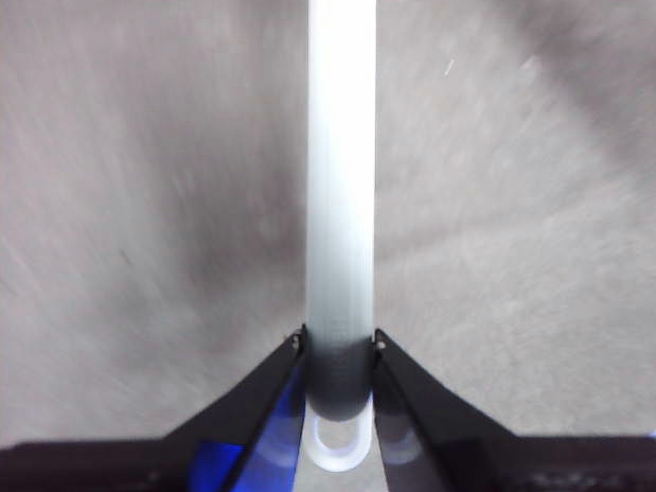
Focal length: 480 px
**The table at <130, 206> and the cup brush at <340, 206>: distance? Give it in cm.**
approx 27.4 centimeters

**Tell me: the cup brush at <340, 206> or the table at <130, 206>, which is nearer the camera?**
The cup brush, it seems.

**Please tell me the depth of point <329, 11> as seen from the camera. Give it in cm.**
It's about 11.0 centimeters away.

